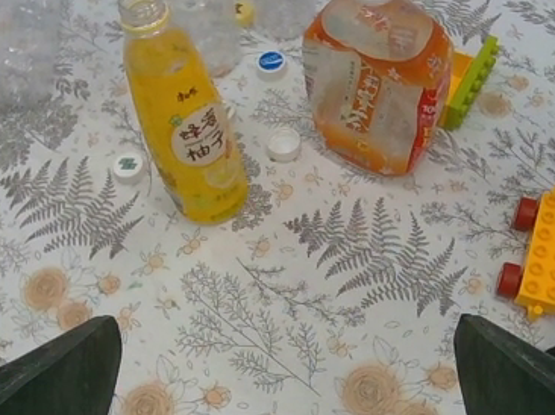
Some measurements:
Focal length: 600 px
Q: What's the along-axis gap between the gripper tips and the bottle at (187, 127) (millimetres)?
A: 254 millimetres
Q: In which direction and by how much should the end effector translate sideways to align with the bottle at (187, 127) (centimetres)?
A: 7.4 centimetres left
